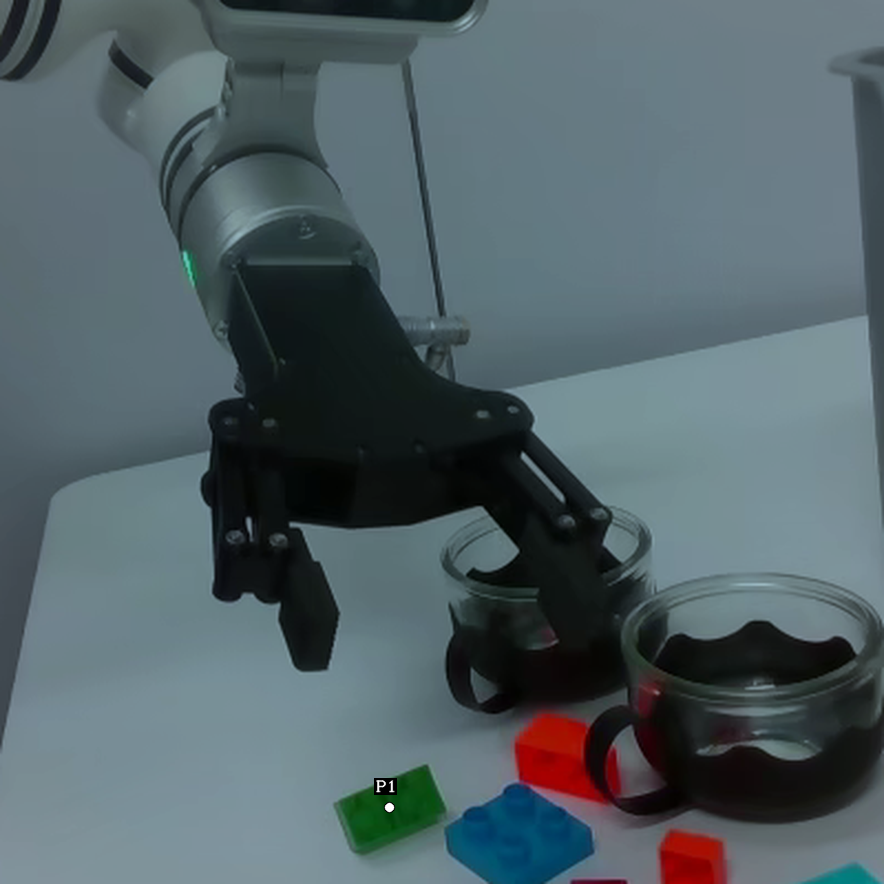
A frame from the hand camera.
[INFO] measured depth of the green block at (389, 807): 42.5 centimetres
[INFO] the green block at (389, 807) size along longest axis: 3.3 centimetres
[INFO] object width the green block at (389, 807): 1.8 centimetres
